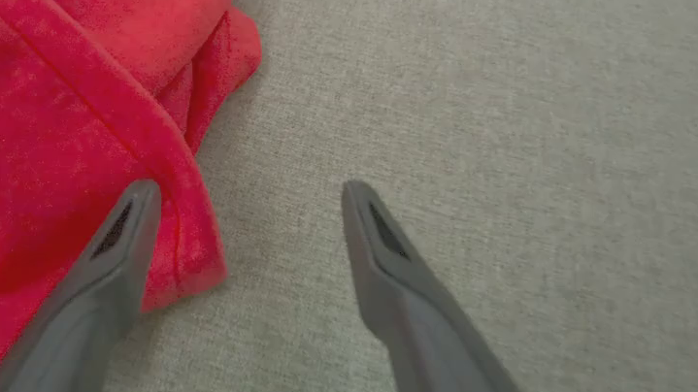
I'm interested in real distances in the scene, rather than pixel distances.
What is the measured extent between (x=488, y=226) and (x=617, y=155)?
6.6cm

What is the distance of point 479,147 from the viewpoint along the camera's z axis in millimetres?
191

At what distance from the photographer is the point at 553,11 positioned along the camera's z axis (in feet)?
0.794

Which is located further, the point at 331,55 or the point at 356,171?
the point at 331,55

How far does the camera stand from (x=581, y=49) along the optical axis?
0.232 meters

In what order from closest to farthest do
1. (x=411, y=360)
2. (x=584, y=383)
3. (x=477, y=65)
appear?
1. (x=411, y=360)
2. (x=584, y=383)
3. (x=477, y=65)

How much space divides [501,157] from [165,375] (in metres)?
0.140

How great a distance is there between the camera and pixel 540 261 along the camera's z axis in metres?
0.174

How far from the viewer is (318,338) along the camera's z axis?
14.8 cm

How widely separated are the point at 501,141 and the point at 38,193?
0.162 m

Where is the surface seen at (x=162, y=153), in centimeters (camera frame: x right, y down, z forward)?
(-4.7, -1.1, 11.4)

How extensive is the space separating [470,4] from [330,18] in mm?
69

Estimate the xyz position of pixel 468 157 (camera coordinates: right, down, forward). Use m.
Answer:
(0.043, -0.015, 0.188)

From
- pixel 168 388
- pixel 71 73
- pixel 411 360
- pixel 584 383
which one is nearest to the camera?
pixel 411 360

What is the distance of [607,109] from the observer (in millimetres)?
215

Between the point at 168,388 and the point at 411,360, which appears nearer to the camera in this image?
the point at 411,360

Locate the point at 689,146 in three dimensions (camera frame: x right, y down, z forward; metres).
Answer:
(0.133, -0.020, 0.212)

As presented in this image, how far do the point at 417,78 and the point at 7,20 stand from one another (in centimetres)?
15.2

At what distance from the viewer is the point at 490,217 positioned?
7.02 inches

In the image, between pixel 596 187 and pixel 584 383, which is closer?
pixel 584 383

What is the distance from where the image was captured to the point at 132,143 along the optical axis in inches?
4.37

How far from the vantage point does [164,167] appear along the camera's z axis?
0.378 feet

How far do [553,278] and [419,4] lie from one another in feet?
0.437
